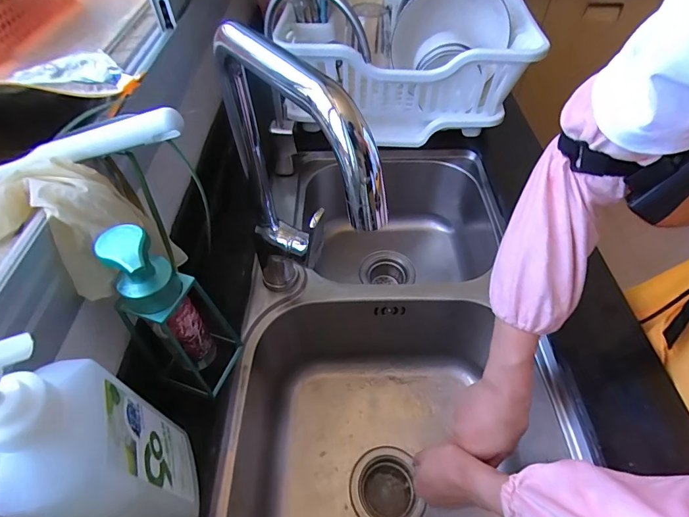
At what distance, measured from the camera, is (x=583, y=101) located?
31.9cm

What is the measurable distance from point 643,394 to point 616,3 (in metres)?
1.78

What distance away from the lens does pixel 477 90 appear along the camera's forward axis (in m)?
0.69

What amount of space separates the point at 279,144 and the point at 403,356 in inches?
16.30

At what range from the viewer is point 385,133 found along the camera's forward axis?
2.328ft

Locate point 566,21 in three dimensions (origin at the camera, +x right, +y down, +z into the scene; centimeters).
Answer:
(88.5, -94.4, 154.6)

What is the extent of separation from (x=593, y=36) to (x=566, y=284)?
1749 millimetres

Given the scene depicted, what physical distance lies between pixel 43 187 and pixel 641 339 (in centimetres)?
63.4

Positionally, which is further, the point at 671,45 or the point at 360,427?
the point at 360,427

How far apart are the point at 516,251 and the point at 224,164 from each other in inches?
16.65

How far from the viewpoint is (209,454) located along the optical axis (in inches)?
16.68

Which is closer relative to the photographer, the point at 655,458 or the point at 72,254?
the point at 72,254

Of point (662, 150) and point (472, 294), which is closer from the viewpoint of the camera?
point (662, 150)

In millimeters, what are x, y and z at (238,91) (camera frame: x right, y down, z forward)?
(-93, -147, 345)

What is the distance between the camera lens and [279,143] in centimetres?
65.5

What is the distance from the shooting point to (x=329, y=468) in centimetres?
58.0

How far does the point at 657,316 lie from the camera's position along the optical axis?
0.47 meters

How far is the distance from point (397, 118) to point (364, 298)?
1.190ft

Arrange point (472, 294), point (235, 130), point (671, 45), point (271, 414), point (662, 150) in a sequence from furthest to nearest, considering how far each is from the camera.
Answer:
1. point (271, 414)
2. point (472, 294)
3. point (235, 130)
4. point (662, 150)
5. point (671, 45)

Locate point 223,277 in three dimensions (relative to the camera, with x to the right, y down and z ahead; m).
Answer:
(-0.178, 0.028, 0.575)

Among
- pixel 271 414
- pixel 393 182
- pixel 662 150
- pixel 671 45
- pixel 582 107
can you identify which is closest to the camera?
pixel 671 45

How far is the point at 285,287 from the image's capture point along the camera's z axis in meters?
0.54

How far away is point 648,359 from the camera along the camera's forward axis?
46.4cm
